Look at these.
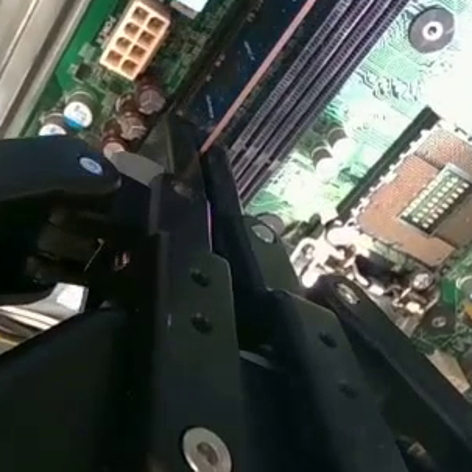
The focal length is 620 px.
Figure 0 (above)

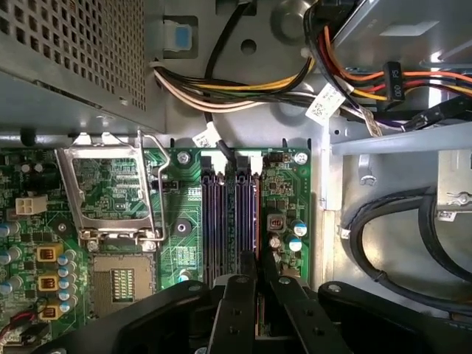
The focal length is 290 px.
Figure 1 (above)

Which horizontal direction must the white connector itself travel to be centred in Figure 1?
right

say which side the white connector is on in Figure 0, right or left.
left

